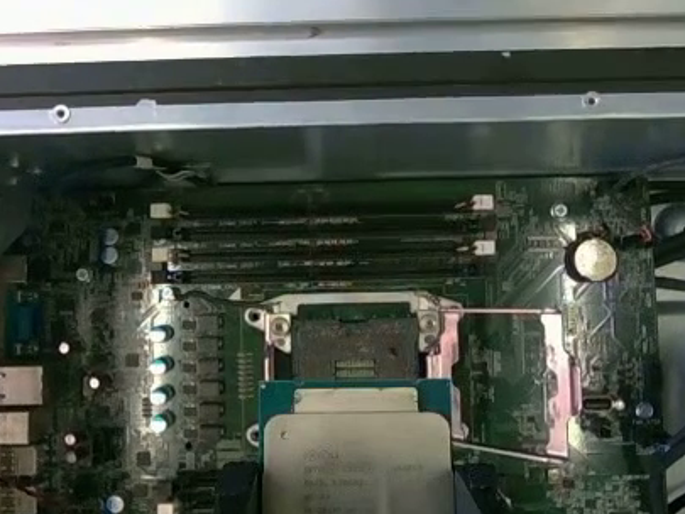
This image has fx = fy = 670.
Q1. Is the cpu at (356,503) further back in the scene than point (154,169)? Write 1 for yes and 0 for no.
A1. 0

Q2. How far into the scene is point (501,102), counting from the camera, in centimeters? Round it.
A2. About 17 centimeters

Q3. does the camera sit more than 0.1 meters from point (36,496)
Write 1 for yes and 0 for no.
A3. 1

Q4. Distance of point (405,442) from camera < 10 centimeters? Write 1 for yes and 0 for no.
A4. 0

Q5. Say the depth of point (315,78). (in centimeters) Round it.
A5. About 17 centimeters

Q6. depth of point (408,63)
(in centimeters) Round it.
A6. About 17 centimeters

